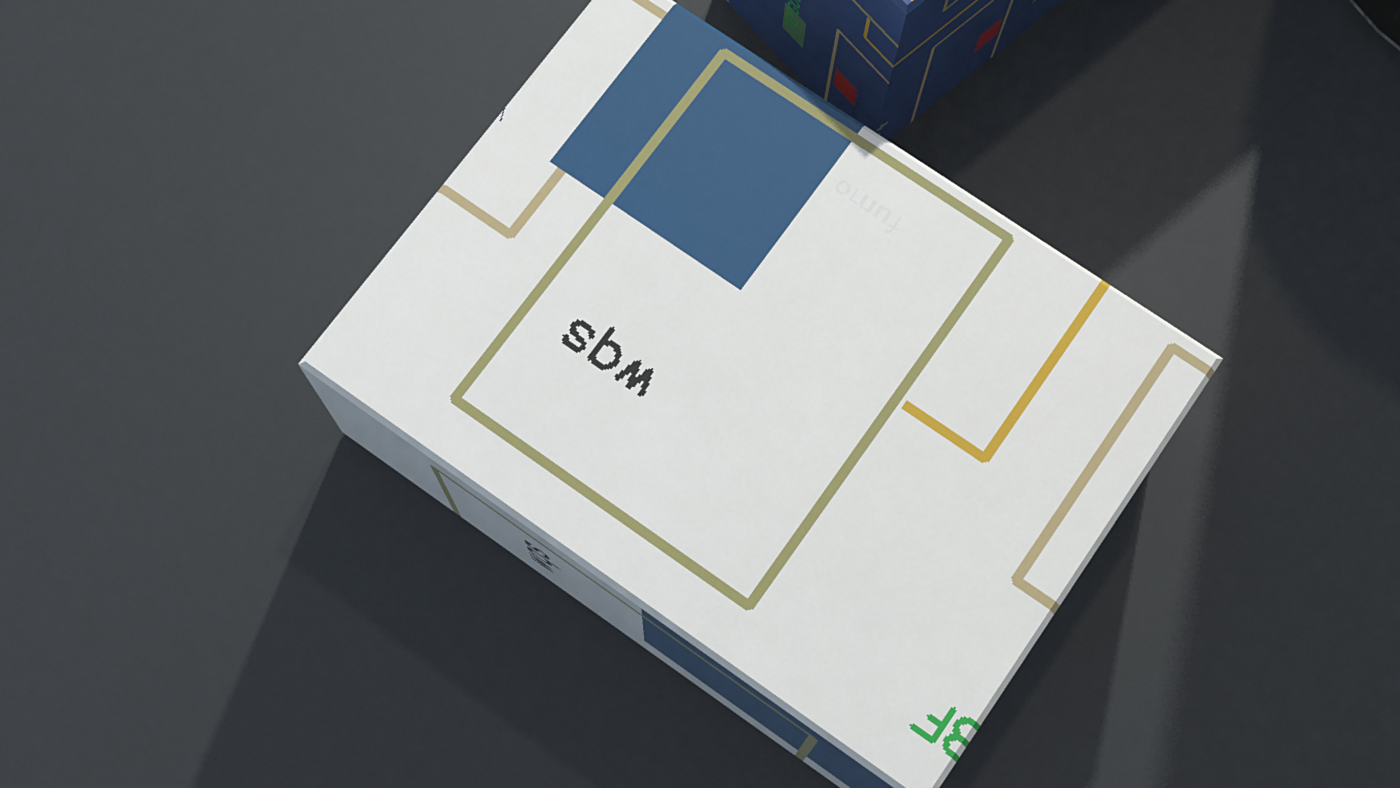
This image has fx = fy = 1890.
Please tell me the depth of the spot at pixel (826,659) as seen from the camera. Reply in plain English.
Seen from the camera, the spot at pixel (826,659) lies at a depth of 0.245 meters.
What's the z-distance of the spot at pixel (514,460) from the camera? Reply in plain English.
In camera coordinates, the spot at pixel (514,460) has a depth of 0.251 meters.
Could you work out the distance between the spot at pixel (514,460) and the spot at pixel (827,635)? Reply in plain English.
The vector from the spot at pixel (514,460) to the spot at pixel (827,635) has a length of 0.047 meters.
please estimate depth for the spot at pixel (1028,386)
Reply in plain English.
The estimated depth of the spot at pixel (1028,386) from the camera is 0.255 meters.
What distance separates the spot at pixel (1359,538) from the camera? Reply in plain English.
The range from the camera to the spot at pixel (1359,538) is 0.288 meters.
